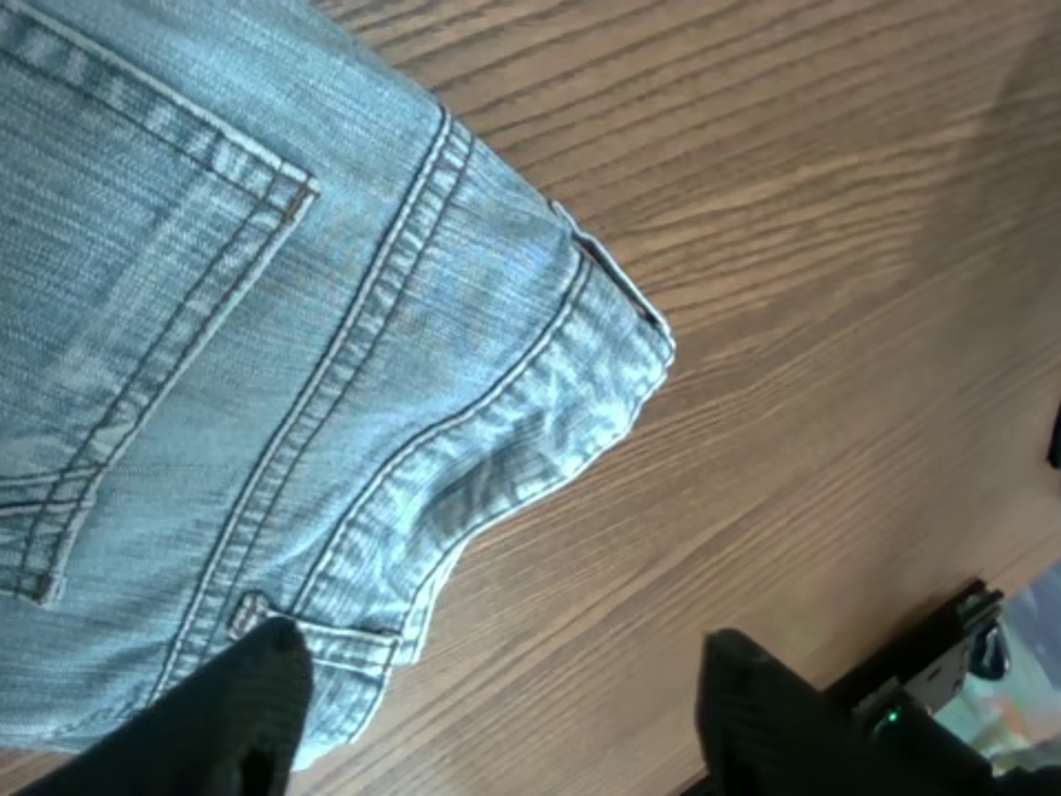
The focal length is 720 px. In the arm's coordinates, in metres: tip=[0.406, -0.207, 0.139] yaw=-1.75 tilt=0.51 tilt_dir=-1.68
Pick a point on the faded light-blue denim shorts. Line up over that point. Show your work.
Faded light-blue denim shorts: at (222, 341)
Where the gripper would land: (278, 355)
Offset right in the picture ~ -0.013 m
Offset up in the picture ~ 0.007 m
Picture right, in the arm's axes = (cos(yaw), sin(yaw)) = (cos(-1.75), sin(-1.75)) = (-0.178, -0.984)
Picture up, in the arm's axes = (-sin(yaw), cos(yaw)) = (0.984, -0.178)
Move = offset right * picture right + offset up * picture up = -0.013 * (-0.178, -0.984) + 0.007 * (0.984, -0.178) = (0.009, 0.012) m
Goal = tip + move = (0.406, -0.207) + (0.009, 0.012) = (0.415, -0.195) m
Length of the move = sqrt(0.009**2 + 0.012**2) = 0.015 m
Lined up already (within 0.02 m)? 0.015 < 0.02, so yes
